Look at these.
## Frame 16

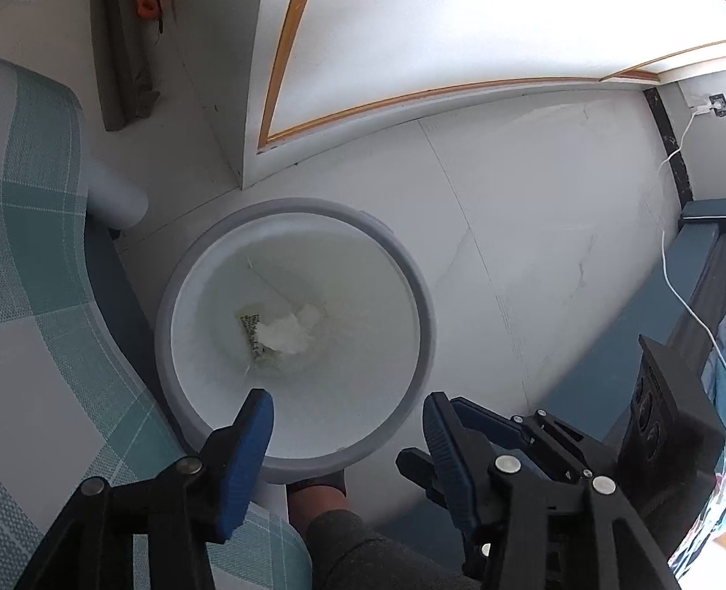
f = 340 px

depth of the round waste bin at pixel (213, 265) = 226 mm
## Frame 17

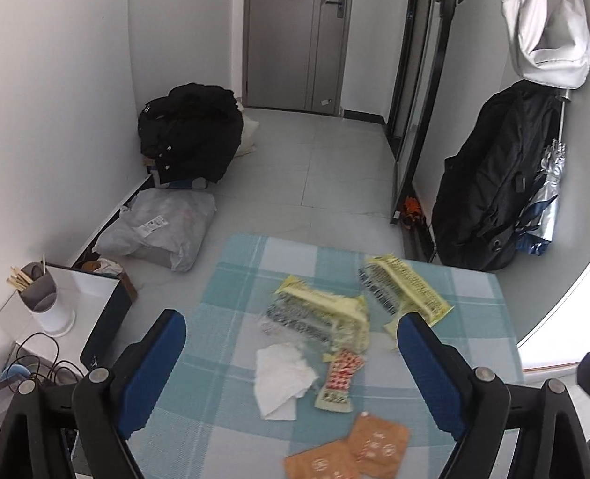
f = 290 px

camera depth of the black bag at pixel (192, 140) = 952 mm
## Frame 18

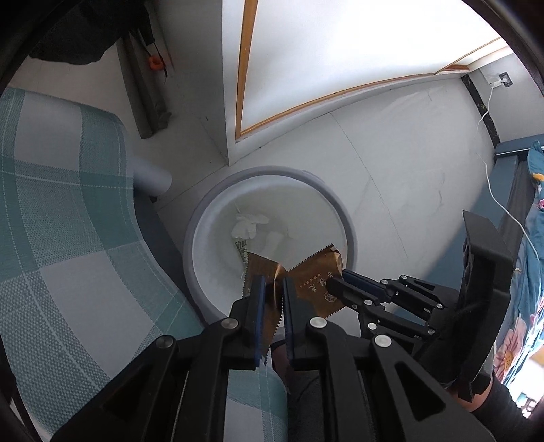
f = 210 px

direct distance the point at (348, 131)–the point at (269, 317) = 510 mm
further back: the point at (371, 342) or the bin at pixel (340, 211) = the bin at pixel (340, 211)
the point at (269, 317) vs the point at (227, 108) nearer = the point at (269, 317)
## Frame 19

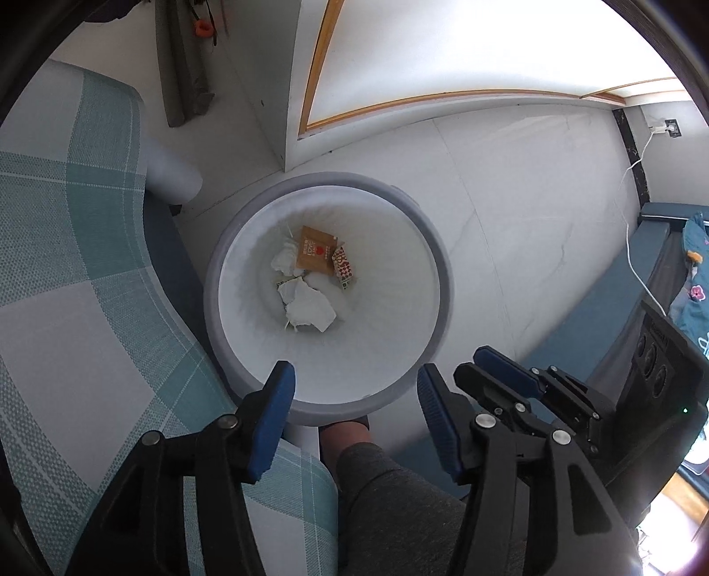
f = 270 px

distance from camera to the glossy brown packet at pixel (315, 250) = 378 mm
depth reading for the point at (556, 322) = 592 mm
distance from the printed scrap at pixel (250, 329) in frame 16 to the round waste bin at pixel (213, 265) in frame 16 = 190 mm
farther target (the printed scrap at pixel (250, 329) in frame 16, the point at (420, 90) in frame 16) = the printed scrap at pixel (250, 329) in frame 16
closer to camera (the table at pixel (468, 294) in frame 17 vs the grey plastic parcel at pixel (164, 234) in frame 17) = the table
